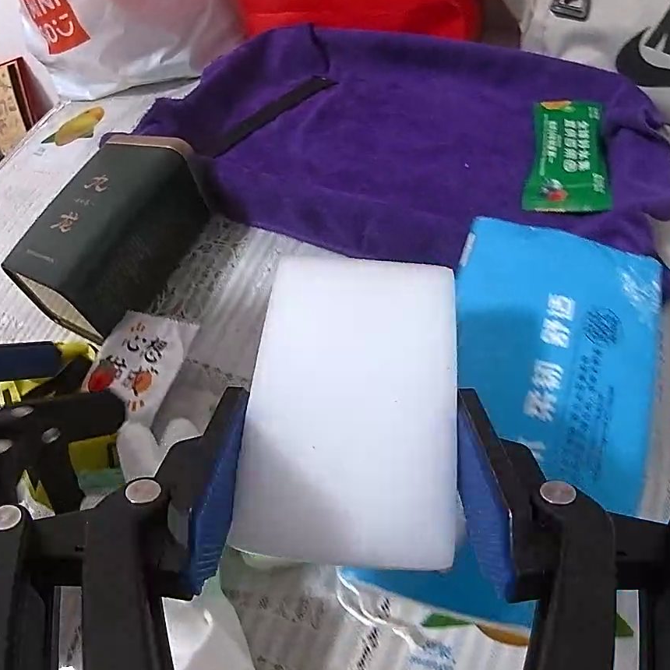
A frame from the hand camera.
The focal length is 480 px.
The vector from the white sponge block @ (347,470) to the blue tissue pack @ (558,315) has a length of 10.3 centimeters.
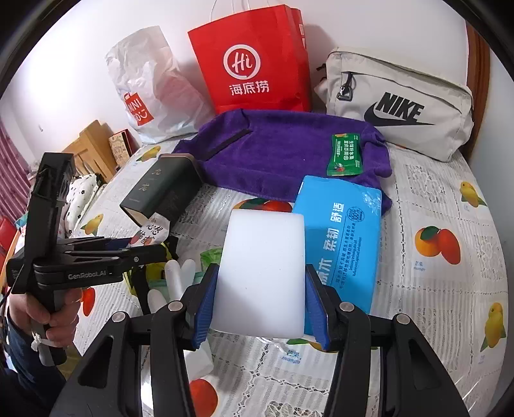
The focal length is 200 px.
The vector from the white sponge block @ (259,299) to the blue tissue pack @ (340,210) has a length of 10.9 centimeters.
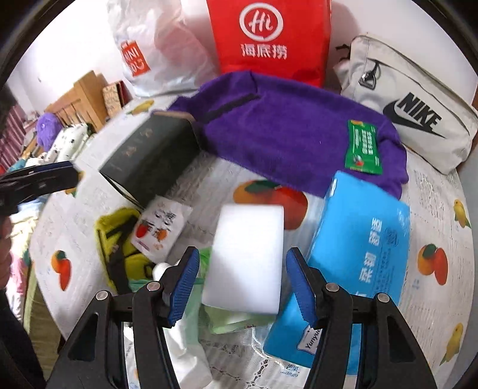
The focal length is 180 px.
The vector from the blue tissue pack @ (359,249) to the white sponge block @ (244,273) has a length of 8.1 centimeters.
